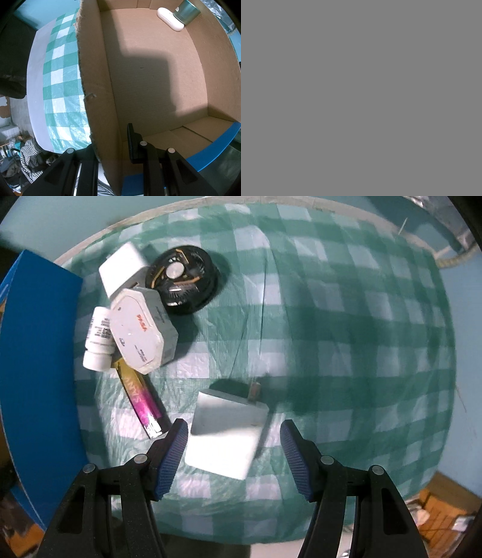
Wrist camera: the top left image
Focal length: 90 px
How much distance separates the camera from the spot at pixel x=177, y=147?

9.7 cm

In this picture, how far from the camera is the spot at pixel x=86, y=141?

16.2 cm

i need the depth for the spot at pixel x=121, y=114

15.2 cm

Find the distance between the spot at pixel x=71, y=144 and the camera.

16.3 cm

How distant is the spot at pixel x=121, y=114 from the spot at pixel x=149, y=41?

14.6 cm

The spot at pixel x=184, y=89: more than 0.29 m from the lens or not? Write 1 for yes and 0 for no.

0

